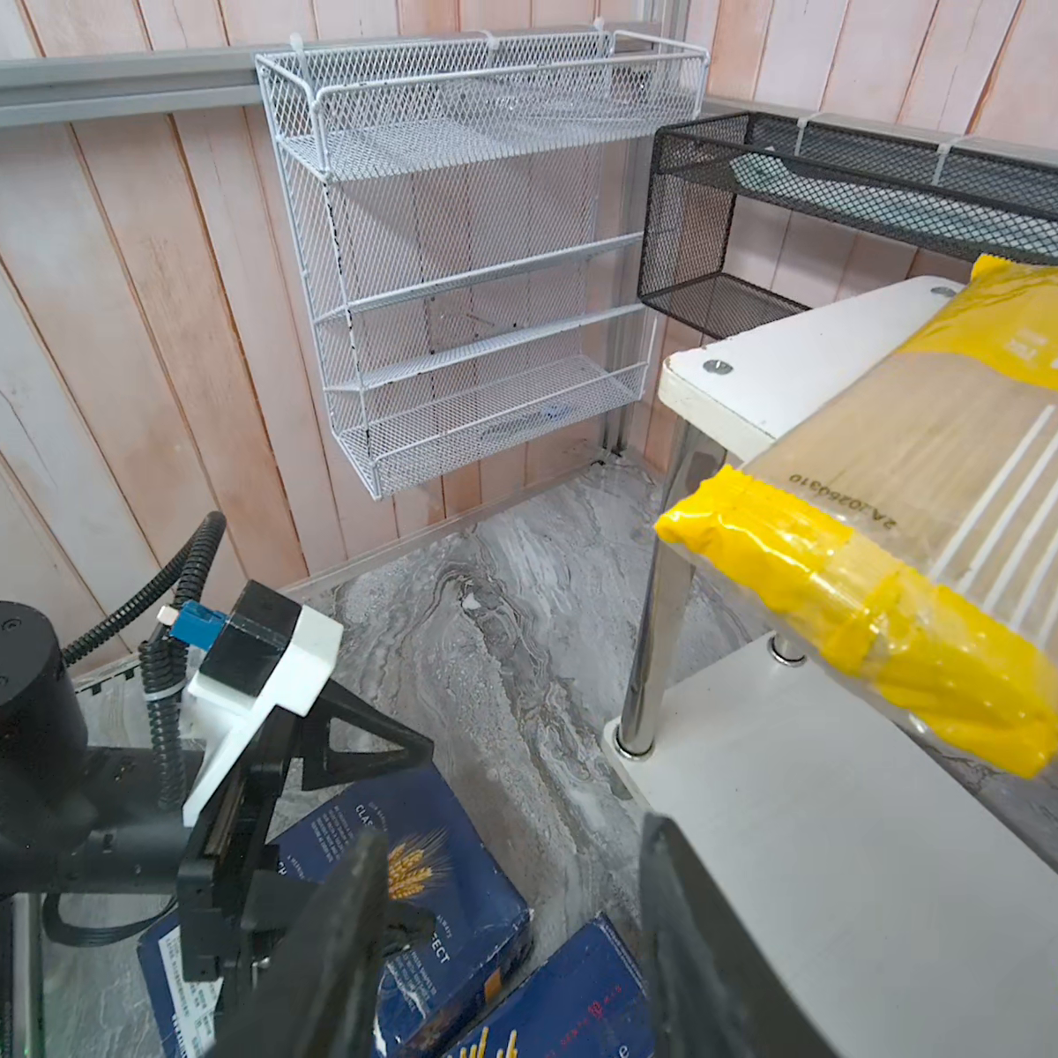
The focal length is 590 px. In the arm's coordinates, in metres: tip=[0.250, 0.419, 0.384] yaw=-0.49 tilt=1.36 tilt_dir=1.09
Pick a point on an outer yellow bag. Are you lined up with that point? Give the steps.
Outer yellow bag: pixel (923, 523)
Spot straight below the gripper: (497, 874)
Error right in the picture ≈ 0.109 m
Error up in the picture ≈ 0.074 m
Picture right, in the arm's axes = (cos(yaw), sin(yaw)) = (cos(-0.49), sin(-0.49)) = (0.882, -0.471)
Picture up, in the arm's axes = (-sin(yaw), cos(yaw)) = (0.471, 0.882)
Move = error right · picture right + error up · picture up = 0.109 · (0.882, -0.471) + 0.074 · (0.471, 0.882) = (0.131, 0.014) m
Target = tip + move = (0.250, 0.419) + (0.131, 0.014) = (0.381, 0.433) m
Distance to move = √(0.131² + 0.014²) = 0.132 m
Lined up (within 0.02 m)? 0.132 ≥ 0.02, so no
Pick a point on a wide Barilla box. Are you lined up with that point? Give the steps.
Wide Barilla box: pixel (441, 982)
Spot straight below the gripper: (497, 874)
Error right in the picture ≈ -0.039 m
Error up in the picture ≈ 0.063 m, ignoring height (the point only appears below the landing spot because of the viewpoint)
Picture right, in the arm's axes = (cos(yaw), sin(yaw)) = (cos(-0.49), sin(-0.49)) = (0.882, -0.471)
Picture up, in the arm's axes = (-sin(yaw), cos(yaw)) = (0.471, 0.882)
Move = error right · picture right + error up · picture up = -0.039 · (0.882, -0.471) + 0.063 · (0.471, 0.882) = (-0.005, 0.074) m
Target = tip + move = (0.250, 0.419) + (-0.005, 0.074) = (0.245, 0.493) m
Distance to move = √((-0.005)² + 0.074²) = 0.074 m
Lined up (within 0.02 m)? 0.074 ≥ 0.02, so no
